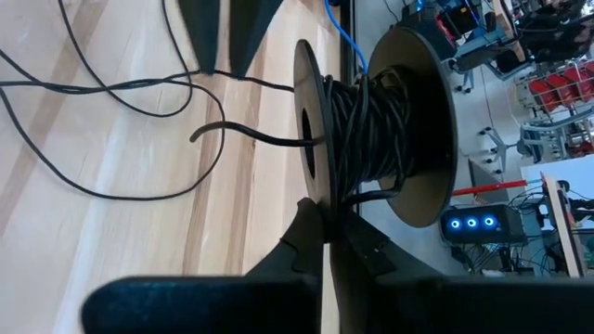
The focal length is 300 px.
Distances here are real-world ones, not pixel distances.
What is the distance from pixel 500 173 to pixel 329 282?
4223 mm

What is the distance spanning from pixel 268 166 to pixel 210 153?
6.9cm

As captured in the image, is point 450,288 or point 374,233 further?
point 374,233

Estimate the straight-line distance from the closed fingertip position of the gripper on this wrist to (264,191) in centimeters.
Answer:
21.1

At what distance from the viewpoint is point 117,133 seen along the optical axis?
0.230 meters

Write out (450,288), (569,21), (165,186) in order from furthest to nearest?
(569,21) → (165,186) → (450,288)

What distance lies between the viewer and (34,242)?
0.184 m

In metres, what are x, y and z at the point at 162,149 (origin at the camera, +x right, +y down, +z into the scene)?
(-0.111, -0.013, 0.251)

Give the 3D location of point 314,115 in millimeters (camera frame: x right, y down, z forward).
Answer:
(7, -17, 106)

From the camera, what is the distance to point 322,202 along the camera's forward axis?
0.096 metres

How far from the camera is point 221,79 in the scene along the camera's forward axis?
1.013 feet

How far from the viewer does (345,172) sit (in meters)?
0.105

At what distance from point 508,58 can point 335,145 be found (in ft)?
11.794

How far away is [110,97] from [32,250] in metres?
0.118

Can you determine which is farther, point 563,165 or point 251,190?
point 563,165

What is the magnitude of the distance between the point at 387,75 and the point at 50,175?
0.217m

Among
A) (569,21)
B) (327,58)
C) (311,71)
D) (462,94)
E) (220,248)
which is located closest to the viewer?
(311,71)

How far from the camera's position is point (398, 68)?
11.7cm

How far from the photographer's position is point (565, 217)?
212.8 centimetres

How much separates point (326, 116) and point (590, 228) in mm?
3102

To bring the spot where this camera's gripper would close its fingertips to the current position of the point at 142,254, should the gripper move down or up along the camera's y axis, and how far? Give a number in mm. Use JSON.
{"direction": "down", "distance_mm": 49}

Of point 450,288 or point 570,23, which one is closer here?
point 450,288

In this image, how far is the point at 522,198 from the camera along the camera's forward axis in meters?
2.579

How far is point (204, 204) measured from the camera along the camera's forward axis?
266 millimetres

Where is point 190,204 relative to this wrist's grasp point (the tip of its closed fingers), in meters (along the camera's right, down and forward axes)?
(-0.101, 0.016, 0.149)

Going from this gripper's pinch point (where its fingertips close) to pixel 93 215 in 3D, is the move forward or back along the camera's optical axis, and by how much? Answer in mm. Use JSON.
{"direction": "forward", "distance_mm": 98}

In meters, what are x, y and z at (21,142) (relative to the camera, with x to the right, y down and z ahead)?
(-0.175, -0.014, 0.190)
